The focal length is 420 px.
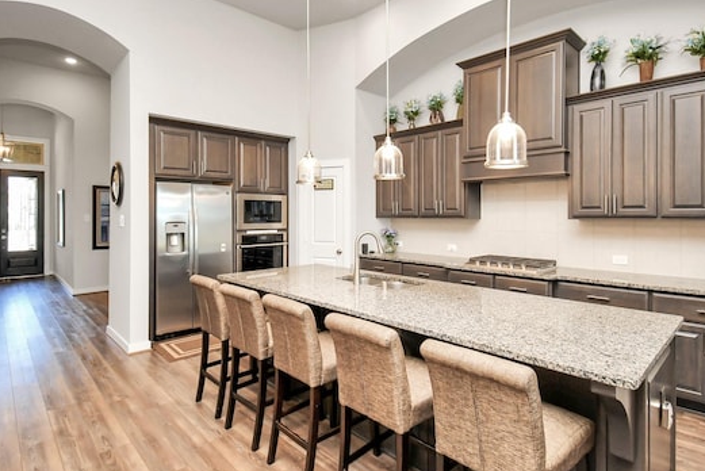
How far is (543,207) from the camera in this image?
13.5ft

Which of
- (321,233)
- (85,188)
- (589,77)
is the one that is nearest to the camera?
(589,77)

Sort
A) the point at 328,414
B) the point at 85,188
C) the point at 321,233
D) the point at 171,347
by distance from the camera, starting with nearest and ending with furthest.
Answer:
the point at 328,414 → the point at 171,347 → the point at 321,233 → the point at 85,188

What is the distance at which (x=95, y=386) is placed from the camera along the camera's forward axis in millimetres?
3586

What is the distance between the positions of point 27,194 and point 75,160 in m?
2.68

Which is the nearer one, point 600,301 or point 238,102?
point 600,301

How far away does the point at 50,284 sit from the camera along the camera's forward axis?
8.35 metres

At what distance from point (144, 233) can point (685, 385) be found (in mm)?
4845

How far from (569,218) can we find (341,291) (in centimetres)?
235

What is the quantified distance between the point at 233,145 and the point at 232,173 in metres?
0.36

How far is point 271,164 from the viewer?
5.70 m

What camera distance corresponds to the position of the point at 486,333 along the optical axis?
5.71 feet

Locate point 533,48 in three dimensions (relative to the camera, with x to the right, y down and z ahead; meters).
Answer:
(1.61, -1.66, 3.62)

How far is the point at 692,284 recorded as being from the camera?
2.91 meters

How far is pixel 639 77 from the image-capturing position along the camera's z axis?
11.0 feet

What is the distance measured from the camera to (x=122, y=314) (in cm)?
462

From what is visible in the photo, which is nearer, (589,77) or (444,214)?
(589,77)

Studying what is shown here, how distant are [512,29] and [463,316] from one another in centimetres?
361

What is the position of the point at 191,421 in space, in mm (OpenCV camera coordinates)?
(-1091, 1258, 2962)

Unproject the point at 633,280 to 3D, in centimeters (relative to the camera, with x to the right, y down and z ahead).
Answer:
(210, 33, 311)

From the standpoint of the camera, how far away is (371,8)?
5.03m

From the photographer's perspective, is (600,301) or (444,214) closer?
(600,301)

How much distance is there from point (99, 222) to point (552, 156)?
24.9ft
